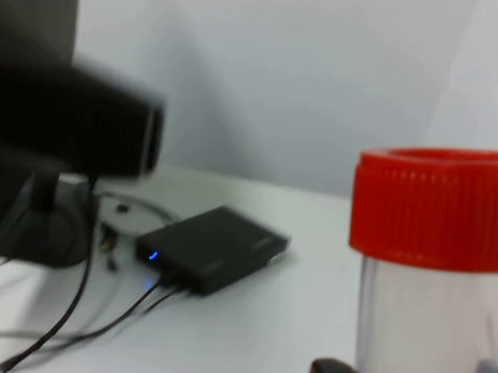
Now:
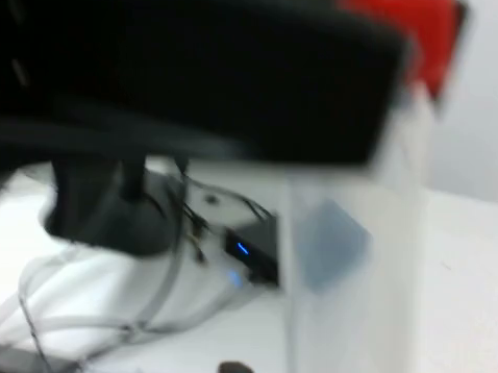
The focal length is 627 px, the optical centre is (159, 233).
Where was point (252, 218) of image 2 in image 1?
[161, 224]
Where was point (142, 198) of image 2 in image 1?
[53, 210]
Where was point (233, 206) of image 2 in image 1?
[143, 214]
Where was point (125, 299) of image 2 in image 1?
[38, 310]
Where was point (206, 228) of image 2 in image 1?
[117, 237]
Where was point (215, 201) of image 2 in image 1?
[125, 210]
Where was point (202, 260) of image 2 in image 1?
[113, 269]
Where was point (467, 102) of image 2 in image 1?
[355, 113]
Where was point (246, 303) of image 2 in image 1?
[156, 308]
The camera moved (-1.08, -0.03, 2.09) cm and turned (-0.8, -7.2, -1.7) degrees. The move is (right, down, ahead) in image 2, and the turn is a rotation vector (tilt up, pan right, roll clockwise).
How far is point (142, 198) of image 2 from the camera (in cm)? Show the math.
Match in image 1: (53, 210)
Lens distortion: small
Corrected for the turn = (53, 210) rotated by (0.8, 7.2, 1.7) degrees = (134, 200)
Shift in x = 134 - 142 = -8 px, too small to triangulate
Estimated depth ≈ 78.6 cm
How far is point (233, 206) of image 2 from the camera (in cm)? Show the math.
Match in image 1: (143, 214)
Lens distortion: small
Corrected for the turn = (143, 214) rotated by (0.8, 7.2, 1.7) degrees = (223, 206)
Shift in x = 223 - 233 = -10 px
Pixels from centre = 223 - 159 = 64 px
Depth = (focal length * move right - pixels from centre * move ahead) / shift = (627 * (-1.08) - 64 * 2.09) / (-10) = (-677.16 - 133.76) / (-10) = -810.92 / (-10) = 81.1 cm
